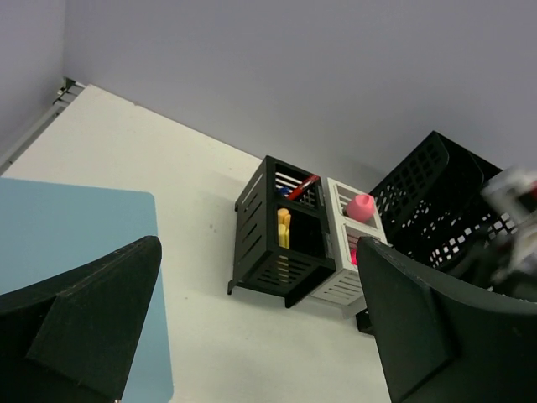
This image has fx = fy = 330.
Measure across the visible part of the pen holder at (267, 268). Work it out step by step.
Real size ≈ 20.9 cm
Edge pixels: (280, 296), (291, 165)
Size in pixels = √((291 - 280)² + (296 - 165)²) = 131 px
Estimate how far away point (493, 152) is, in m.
0.706
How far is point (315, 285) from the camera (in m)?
0.476
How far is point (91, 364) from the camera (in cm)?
9.3
